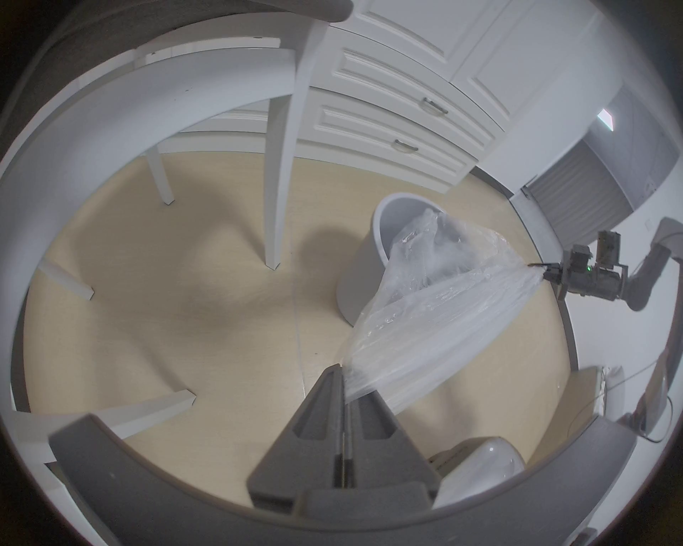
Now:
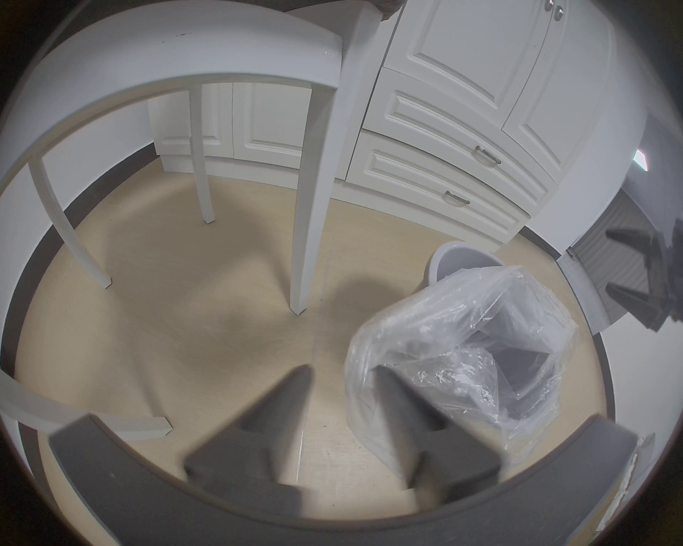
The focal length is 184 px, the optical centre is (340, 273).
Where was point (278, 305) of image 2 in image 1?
[255, 265]
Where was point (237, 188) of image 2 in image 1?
[188, 161]
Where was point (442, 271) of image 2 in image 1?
[387, 217]
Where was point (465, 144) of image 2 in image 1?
[413, 96]
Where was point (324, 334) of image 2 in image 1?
[300, 281]
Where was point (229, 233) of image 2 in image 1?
[193, 209]
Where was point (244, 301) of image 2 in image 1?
[225, 268]
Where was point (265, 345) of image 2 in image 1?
[253, 300]
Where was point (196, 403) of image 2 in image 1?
[210, 366]
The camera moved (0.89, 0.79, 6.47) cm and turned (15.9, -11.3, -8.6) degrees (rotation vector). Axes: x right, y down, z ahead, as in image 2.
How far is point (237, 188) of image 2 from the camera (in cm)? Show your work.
Same point in image 1: (188, 161)
Lens distortion: too large to triangulate
Depth ≈ 56.5 cm
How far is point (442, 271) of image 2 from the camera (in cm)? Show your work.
Same point in image 1: (387, 217)
Lens distortion: too large to triangulate
Depth ≈ 23.1 cm
